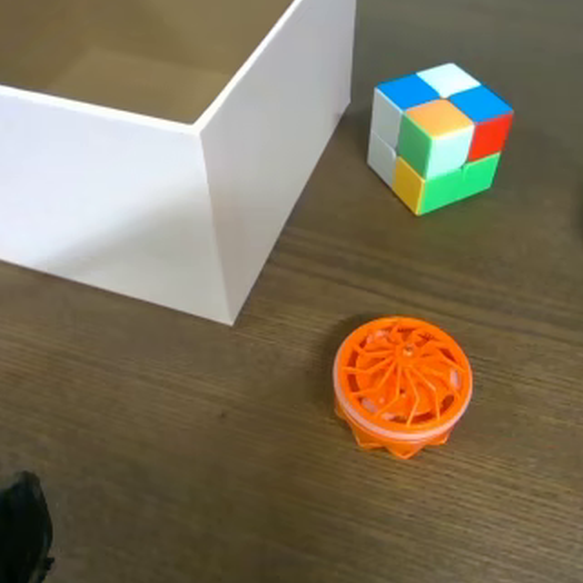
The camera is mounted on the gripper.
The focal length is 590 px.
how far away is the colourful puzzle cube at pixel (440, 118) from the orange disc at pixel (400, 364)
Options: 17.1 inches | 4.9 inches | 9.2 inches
4.9 inches
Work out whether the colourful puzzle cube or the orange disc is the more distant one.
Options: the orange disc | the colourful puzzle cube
the colourful puzzle cube
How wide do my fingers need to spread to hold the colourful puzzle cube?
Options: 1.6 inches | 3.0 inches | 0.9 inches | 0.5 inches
3.0 inches
